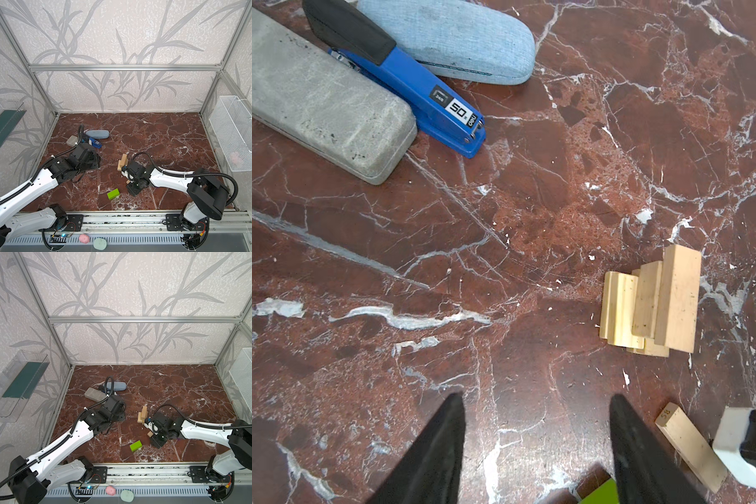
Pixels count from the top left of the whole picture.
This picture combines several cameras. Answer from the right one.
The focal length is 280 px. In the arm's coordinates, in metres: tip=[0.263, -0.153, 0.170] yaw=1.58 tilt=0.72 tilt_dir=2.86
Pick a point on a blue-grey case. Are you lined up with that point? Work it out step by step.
Blue-grey case: pixel (453, 40)
Going straight down, the gripper lands at: (493, 356)
Offset right in the picture ≈ -0.046 m
Offset up in the picture ≈ 0.258 m
Picture right, in the arm's axes = (cos(yaw), sin(yaw)) = (cos(1.58), sin(1.58)) = (-0.009, 1.000)
Picture up, in the arm's axes = (-sin(yaw), cos(yaw)) = (-1.000, -0.009)
Move = offset right × picture right + offset up × picture up = -0.046 × (-0.009, 1.000) + 0.258 × (-1.000, -0.009) = (-0.258, -0.048) m
Goal = tip + move = (0.263, -0.153) + (-0.258, -0.048) = (0.005, -0.201) m
Distance to move = √((-0.258)² + (-0.048)²) = 0.262 m
Lined up (within 0.02 m)? 0.262 ≥ 0.02, so no
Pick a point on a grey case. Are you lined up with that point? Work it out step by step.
Grey case: pixel (287, 86)
Going straight down, the gripper lands at: (493, 356)
Offset right in the picture ≈ -0.165 m
Offset up in the picture ≈ 0.195 m
Picture right, in the arm's axes = (cos(yaw), sin(yaw)) = (cos(1.58), sin(1.58)) = (-0.009, 1.000)
Picture up, in the arm's axes = (-sin(yaw), cos(yaw)) = (-1.000, -0.009)
Move = offset right × picture right + offset up × picture up = -0.165 × (-0.009, 1.000) + 0.195 × (-1.000, -0.009) = (-0.194, -0.167) m
Goal = tip + move = (0.263, -0.153) + (-0.194, -0.167) = (0.069, -0.320) m
Distance to move = √((-0.194)² + (-0.167)²) = 0.256 m
Lined up (within 0.02 m)? 0.256 ≥ 0.02, so no
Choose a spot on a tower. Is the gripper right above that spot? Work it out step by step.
Tower: pixel (652, 301)
Going straight down, the gripper lands at: (493, 356)
Offset right in the picture ≈ 0.123 m
Offset up in the picture ≈ 0.042 m
Picture right, in the arm's axes = (cos(yaw), sin(yaw)) = (cos(1.58), sin(1.58)) = (-0.009, 1.000)
Picture up, in the arm's axes = (-sin(yaw), cos(yaw)) = (-1.000, -0.009)
Move = offset right × picture right + offset up × picture up = 0.123 × (-0.009, 1.000) + 0.042 × (-1.000, -0.009) = (-0.043, 0.123) m
Goal = tip + move = (0.263, -0.153) + (-0.043, 0.123) = (0.220, -0.030) m
Distance to move = √((-0.043)² + 0.123²) = 0.130 m
Lined up (within 0.02 m)? 0.130 ≥ 0.02, so no
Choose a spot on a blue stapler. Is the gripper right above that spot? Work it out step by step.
Blue stapler: pixel (422, 95)
Going straight down, the gripper lands at: (493, 356)
Offset right in the picture ≈ -0.066 m
Offset up in the picture ≈ 0.199 m
Picture right, in the arm's axes = (cos(yaw), sin(yaw)) = (cos(1.58), sin(1.58)) = (-0.009, 1.000)
Picture up, in the arm's axes = (-sin(yaw), cos(yaw)) = (-1.000, -0.009)
Move = offset right × picture right + offset up × picture up = -0.066 × (-0.009, 1.000) + 0.199 × (-1.000, -0.009) = (-0.198, -0.068) m
Goal = tip + move = (0.263, -0.153) + (-0.198, -0.068) = (0.065, -0.221) m
Distance to move = √((-0.198)² + (-0.068)²) = 0.209 m
Lined up (within 0.02 m)? 0.209 ≥ 0.02, so no
